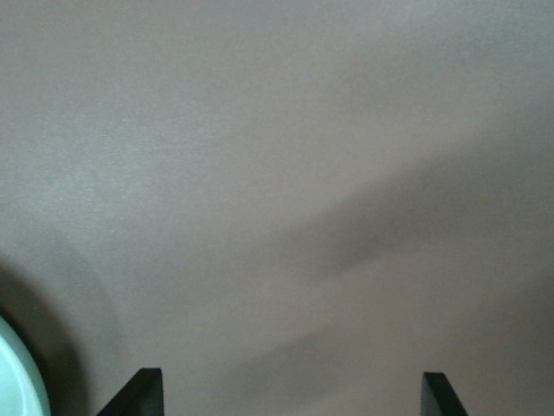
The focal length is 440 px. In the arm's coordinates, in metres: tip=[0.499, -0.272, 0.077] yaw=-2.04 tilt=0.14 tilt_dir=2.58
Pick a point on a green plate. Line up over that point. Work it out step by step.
Green plate: at (1, 371)
Going straight down, the gripper lands at: (304, 302)
Gap right in the image ≈ -0.175 m
Gap up in the image ≈ -0.036 m
Image right, in the arm's axes = (cos(yaw), sin(yaw)) = (cos(-2.04), sin(-2.04)) = (-0.452, -0.892)
Image up, in the arm's axes = (-sin(yaw), cos(yaw)) = (0.892, -0.452)
Move = gap right * image right + gap up * image up = -0.175 * (-0.452, -0.892) + (-0.036) * (0.892, -0.452) = (0.047, 0.172) m
Target = tip + move = (0.499, -0.272) + (0.047, 0.172) = (0.546, -0.100) m
Distance to move = sqrt(0.047^2 + 0.172^2) = 0.178 m
Lined up before the move (within 0.02 m)? 0.178 >= 0.02, so no
